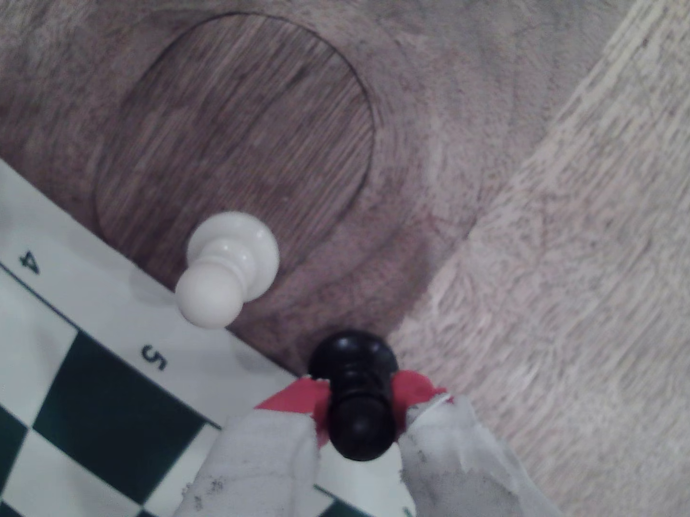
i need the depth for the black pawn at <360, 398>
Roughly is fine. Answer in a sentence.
Seen from the camera, the black pawn at <360, 398> lies at a depth of 11 centimeters.
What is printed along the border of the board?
Numbers are printed along the border, including a 4 and a 5.
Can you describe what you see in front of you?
I see a wooden surface with a dark circular inlay, and part of a checkered chessboard at the lower left. A white pawn stands near the edge of the board, and my gripper is around a black chess piece at the bottom of the view.
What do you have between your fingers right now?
I have a black chess pawn between my fingers.
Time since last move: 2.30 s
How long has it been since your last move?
It has been 2.30 s since my last move.
